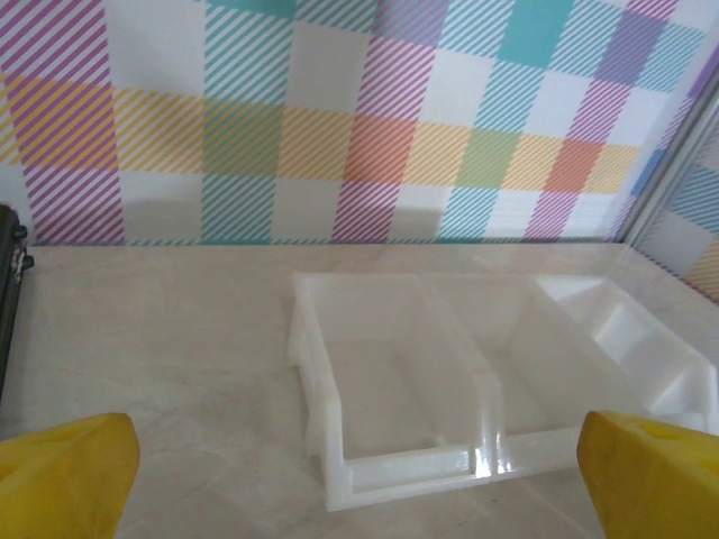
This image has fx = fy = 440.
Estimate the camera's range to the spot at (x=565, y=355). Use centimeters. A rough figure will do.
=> Around 39cm.
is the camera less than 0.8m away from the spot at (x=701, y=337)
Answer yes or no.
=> Yes.
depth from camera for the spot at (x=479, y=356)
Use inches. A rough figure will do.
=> Around 13in.
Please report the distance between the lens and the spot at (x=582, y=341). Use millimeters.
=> Around 381mm.
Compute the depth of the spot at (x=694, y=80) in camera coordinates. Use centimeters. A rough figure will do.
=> Around 70cm.
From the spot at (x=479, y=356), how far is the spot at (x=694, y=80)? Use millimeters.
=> Around 685mm.
